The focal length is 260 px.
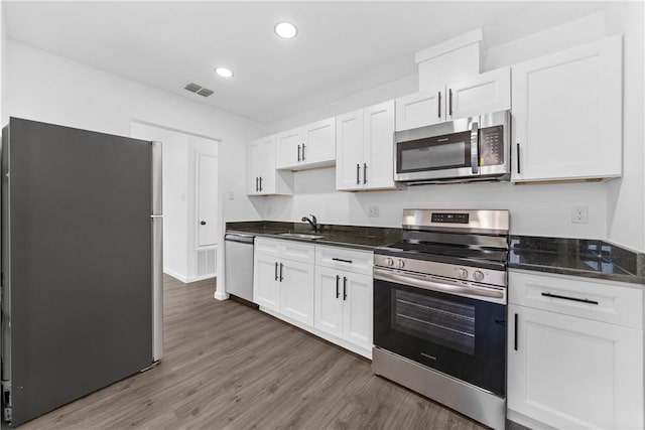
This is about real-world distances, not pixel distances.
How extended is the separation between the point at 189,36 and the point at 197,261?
3.38 metres

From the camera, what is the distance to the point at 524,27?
1.90m

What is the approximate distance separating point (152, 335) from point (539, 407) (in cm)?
257

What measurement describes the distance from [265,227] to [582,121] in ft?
11.6

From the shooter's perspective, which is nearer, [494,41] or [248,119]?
[494,41]

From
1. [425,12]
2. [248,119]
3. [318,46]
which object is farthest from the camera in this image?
[248,119]

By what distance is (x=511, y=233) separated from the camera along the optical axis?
2.02 meters

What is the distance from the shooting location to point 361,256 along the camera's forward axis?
2.11 m

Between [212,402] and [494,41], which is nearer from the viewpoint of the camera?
[212,402]

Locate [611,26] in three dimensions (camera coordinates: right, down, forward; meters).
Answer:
(1.83, -1.19, 1.64)

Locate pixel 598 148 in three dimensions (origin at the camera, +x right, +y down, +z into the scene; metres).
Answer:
(1.61, -0.39, 1.51)

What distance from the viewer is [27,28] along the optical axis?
1.95 m

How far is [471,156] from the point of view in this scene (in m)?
1.85

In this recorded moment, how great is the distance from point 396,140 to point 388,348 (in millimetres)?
1672

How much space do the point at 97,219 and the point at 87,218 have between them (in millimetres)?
52

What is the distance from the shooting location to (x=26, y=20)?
1871mm

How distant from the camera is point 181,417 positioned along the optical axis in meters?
1.55

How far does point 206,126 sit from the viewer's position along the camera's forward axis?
3387 millimetres

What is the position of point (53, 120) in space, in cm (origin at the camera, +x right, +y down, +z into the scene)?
(-237, -84, 228)

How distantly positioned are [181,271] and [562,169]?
4999 mm

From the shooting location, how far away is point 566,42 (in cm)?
185

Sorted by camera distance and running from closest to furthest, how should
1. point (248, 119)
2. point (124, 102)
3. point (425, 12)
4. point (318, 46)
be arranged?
point (425, 12) → point (318, 46) → point (124, 102) → point (248, 119)
